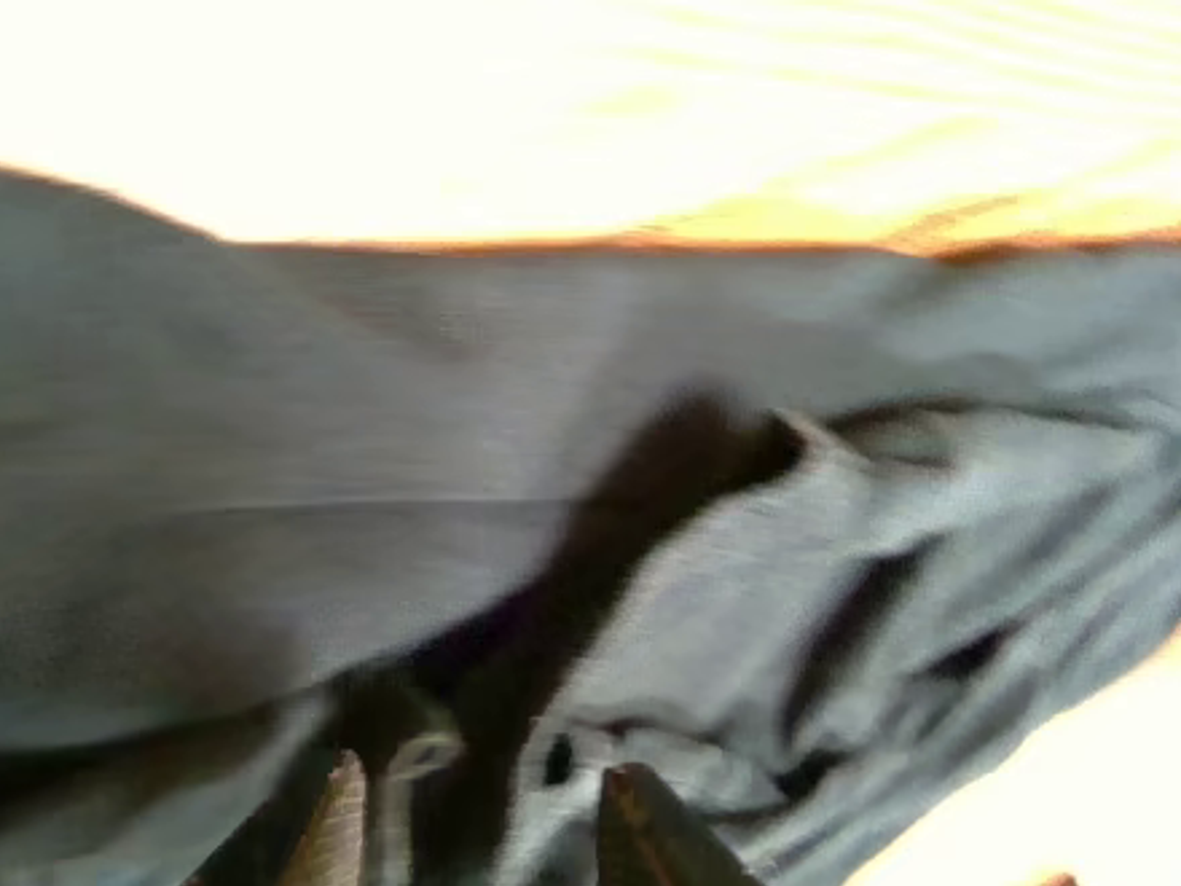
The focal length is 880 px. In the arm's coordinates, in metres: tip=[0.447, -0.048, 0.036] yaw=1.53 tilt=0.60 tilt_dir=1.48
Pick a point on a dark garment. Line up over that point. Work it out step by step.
Dark garment: pixel (760, 514)
Where the gripper would land: (322, 615)
Error right in the image ≈ 0.090 m
Error up in the image ≈ -0.010 m (as if seen from straight overhead; perspective puts the point's pixel above the landing spot)
Image right, in the arm's axes = (cos(yaw), sin(yaw)) = (cos(1.53), sin(1.53)) = (0.041, 0.999)
Image up, in the arm's axes = (-sin(yaw), cos(yaw)) = (-0.999, 0.041)
Move = error right * image right + error up * image up = 0.090 * (0.041, 0.999) + (-0.010) * (-0.999, 0.041) = (0.014, 0.089) m
Goal = tip + move = (0.447, -0.048) + (0.014, 0.089) = (0.461, 0.041) m
Distance to move = sqrt(0.014^2 + 0.089^2) = 0.090 m
Lined up to begin with (within 0.02 m)? 0.090 >= 0.02, so no
